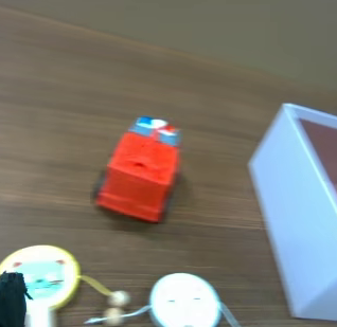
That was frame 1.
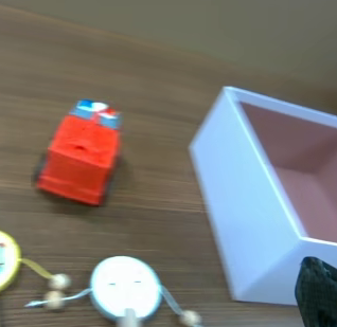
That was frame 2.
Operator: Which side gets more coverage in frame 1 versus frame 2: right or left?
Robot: left
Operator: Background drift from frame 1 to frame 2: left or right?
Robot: left
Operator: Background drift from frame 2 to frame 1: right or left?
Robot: right
